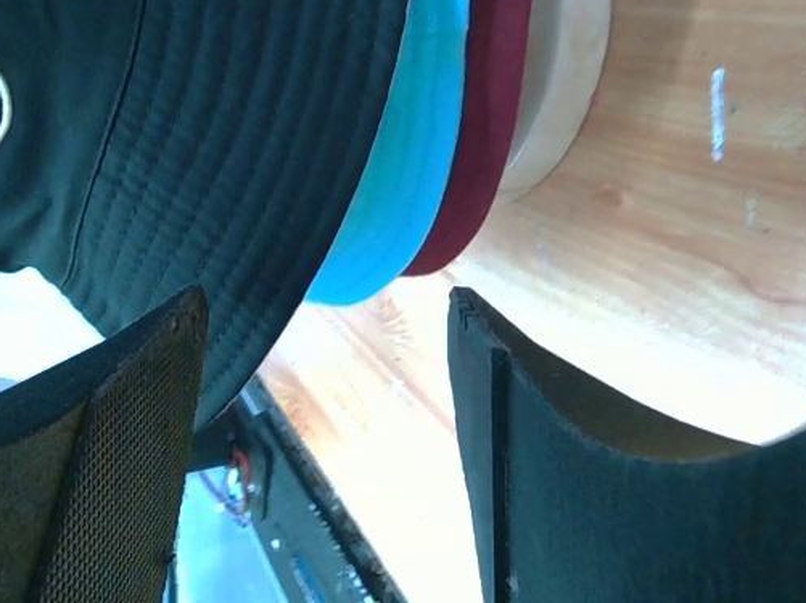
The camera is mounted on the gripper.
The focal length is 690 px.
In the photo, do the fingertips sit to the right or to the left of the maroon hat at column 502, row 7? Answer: Left
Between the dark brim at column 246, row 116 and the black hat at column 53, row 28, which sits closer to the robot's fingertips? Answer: The dark brim
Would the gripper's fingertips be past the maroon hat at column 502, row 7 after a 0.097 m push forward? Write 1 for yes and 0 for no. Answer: 1
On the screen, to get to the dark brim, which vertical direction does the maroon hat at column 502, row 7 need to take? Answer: Down
